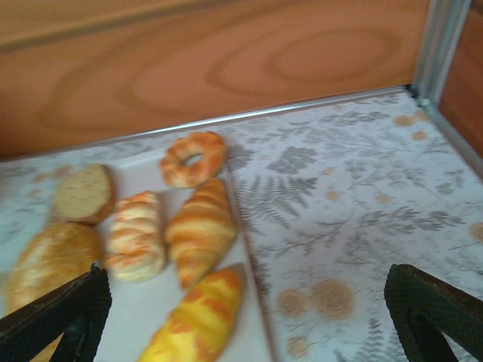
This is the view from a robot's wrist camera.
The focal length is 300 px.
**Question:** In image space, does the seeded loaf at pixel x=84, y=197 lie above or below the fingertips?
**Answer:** above

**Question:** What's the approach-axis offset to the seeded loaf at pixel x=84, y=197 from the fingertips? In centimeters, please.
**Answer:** 28.5

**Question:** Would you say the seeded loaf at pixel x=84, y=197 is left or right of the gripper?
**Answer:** left

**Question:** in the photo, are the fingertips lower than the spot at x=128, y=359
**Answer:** no

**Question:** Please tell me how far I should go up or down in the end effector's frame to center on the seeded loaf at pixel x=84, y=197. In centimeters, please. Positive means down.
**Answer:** 13.1

